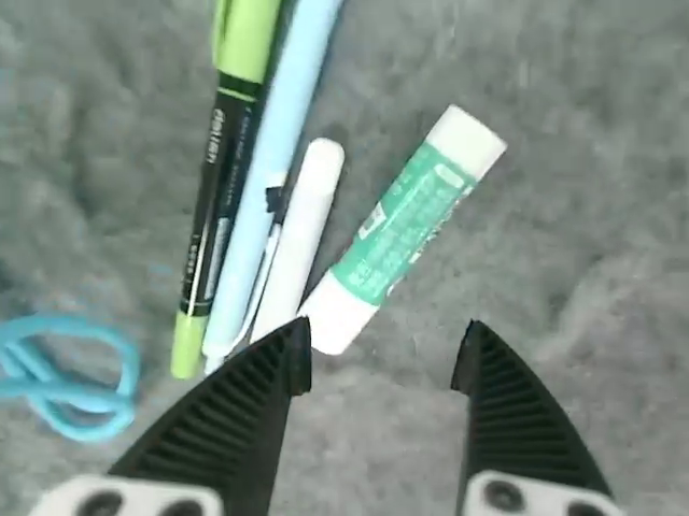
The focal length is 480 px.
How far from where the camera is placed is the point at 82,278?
0.538 ft

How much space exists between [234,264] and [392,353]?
0.06m

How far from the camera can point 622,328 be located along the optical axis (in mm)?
163

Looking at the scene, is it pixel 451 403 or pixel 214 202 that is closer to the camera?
pixel 214 202

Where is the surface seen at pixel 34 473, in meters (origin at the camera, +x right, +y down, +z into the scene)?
(-0.129, 0.087, 0.194)

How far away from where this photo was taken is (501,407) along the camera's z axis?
0.10 metres

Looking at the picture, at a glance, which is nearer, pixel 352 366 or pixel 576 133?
pixel 576 133

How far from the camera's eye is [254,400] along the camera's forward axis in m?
0.10

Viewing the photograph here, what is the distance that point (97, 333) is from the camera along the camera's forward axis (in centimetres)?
16.9

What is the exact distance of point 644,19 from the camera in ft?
0.44

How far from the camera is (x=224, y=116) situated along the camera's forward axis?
138 mm

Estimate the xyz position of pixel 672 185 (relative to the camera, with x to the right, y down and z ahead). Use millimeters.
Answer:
(96, -22, 147)

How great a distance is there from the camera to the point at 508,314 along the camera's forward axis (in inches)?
6.40

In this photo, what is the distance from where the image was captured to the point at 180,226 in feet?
0.51

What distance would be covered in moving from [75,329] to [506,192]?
15.2 cm

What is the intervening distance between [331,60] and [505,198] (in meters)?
0.07

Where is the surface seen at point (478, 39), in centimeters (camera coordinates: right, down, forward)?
(3.5, -6.1, 13.6)

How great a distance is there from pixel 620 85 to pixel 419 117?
0.06 meters

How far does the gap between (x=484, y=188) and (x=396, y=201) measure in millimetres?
31

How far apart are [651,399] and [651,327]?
0.095ft
